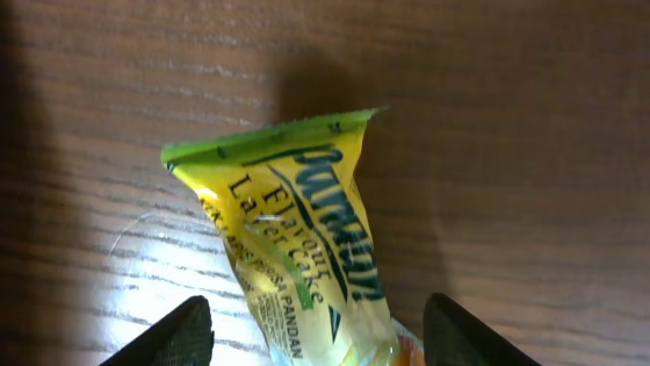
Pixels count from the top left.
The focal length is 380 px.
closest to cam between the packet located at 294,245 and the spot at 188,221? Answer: the packet located at 294,245
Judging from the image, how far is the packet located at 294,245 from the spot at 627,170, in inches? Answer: 4.1 in
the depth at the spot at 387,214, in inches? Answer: 4.7 in
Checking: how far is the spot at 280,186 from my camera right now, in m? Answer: 0.084 m
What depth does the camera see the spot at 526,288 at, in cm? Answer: 12.3 cm
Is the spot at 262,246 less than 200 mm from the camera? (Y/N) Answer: Y
